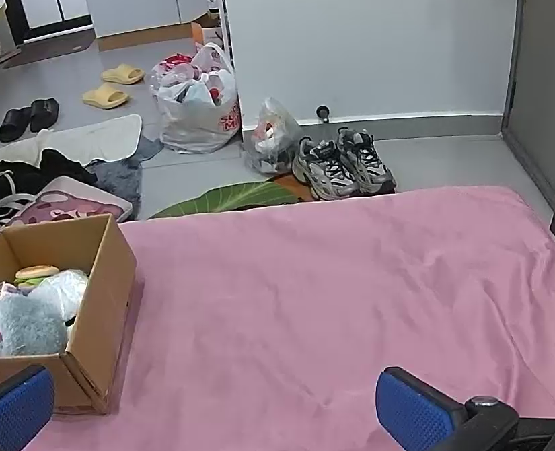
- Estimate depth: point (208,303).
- approx. 0.542 m
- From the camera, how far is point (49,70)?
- approx. 2.450 m
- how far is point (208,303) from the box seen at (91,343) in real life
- approx. 0.157 m
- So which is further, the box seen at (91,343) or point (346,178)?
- point (346,178)
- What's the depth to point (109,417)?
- approx. 0.428 m
